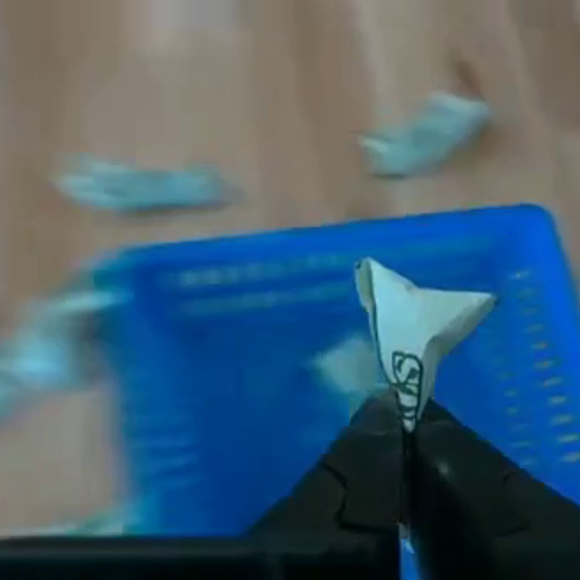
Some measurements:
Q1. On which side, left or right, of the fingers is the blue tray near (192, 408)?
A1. Left.

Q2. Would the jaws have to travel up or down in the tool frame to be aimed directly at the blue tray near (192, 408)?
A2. Down.

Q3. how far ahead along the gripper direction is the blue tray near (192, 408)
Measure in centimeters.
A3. 9.0 centimeters.

